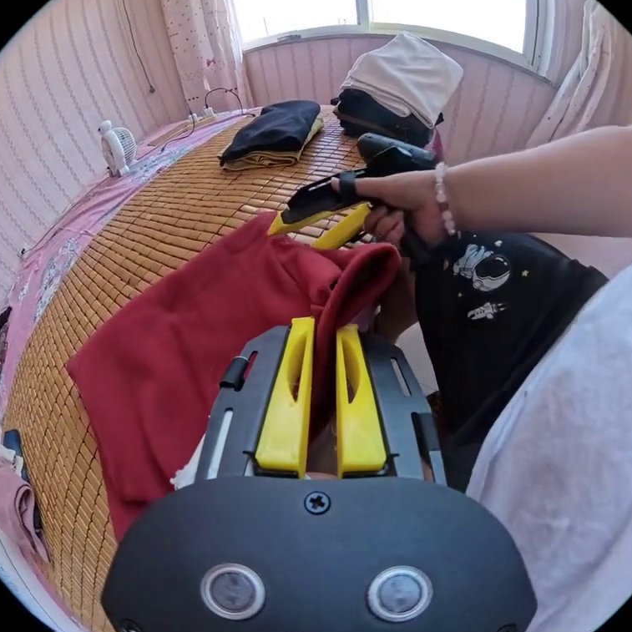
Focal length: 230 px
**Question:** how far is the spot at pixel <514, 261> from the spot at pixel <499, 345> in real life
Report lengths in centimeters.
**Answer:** 8.0 cm.

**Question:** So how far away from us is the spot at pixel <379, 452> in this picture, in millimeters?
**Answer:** 61 mm.

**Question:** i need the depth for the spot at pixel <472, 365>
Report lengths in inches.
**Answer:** 7.2 in.

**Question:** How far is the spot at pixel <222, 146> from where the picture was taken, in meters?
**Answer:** 0.640 m.

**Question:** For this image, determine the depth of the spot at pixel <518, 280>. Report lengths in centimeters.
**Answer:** 15.9 cm.

